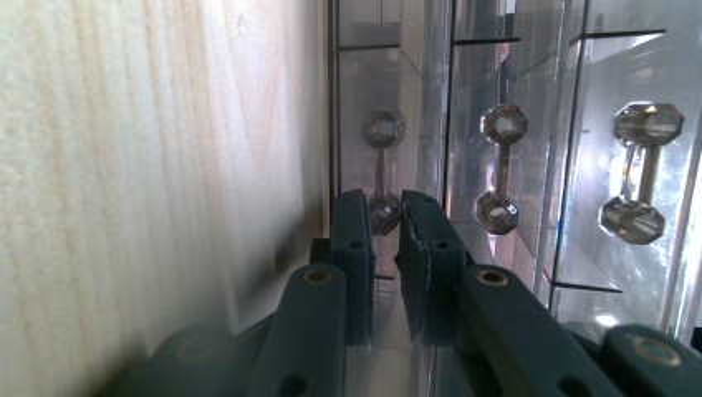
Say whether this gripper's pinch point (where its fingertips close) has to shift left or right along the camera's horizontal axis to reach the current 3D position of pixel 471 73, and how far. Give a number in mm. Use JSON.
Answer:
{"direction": "right", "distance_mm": 20}

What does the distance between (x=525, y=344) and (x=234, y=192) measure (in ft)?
0.17

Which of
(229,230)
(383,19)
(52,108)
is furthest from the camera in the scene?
(383,19)

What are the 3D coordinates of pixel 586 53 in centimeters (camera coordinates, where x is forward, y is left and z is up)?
(8.0, -5.3, 3.2)

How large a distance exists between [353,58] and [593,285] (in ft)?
0.27

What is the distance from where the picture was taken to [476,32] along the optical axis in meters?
0.08

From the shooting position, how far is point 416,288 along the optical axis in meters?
0.08

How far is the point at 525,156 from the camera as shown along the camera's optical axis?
8.6 centimetres

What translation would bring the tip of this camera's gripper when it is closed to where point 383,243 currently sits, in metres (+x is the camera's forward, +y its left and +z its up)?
(-0.014, 0.000, -0.006)

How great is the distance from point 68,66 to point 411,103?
7.0 cm

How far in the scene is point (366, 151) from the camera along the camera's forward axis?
0.10 m

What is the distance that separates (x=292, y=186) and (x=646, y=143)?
0.09m

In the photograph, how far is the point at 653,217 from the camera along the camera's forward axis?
0.08 meters

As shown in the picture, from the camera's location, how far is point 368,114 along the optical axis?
0.298 ft

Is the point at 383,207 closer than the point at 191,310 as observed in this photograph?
No

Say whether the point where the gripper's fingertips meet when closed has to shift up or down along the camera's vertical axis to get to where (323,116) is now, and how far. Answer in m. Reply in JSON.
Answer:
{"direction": "up", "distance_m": 0.027}

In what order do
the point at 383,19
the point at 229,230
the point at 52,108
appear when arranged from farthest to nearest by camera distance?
the point at 383,19
the point at 229,230
the point at 52,108

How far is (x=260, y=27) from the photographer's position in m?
0.07

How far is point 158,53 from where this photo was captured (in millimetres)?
48

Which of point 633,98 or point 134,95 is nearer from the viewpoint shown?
point 134,95

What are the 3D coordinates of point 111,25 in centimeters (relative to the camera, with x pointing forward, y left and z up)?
(4.1, 2.8, 2.0)

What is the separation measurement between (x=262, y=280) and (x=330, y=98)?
0.05m

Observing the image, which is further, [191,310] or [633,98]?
[633,98]

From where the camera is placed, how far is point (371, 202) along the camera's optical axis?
0.10m

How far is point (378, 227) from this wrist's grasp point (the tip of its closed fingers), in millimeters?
16

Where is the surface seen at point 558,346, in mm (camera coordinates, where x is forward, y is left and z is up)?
(51, -30, -21)

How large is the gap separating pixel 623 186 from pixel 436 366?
68mm
